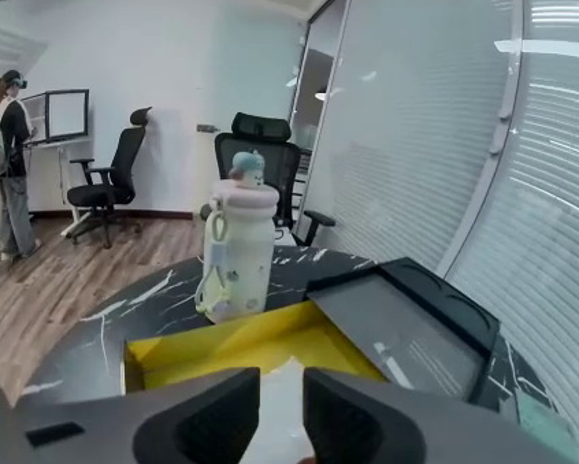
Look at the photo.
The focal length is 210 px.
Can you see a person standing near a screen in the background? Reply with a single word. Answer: Yes
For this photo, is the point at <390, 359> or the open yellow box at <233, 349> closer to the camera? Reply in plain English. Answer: The point at <390, 359>, it seems.
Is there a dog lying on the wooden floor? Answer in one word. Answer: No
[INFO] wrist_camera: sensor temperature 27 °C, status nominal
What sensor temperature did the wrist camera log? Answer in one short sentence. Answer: The wrist camera logged a sensor temperature of 27 °C.
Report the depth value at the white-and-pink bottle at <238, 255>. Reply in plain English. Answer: Close to 19.2 cm.
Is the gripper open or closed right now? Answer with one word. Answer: Open
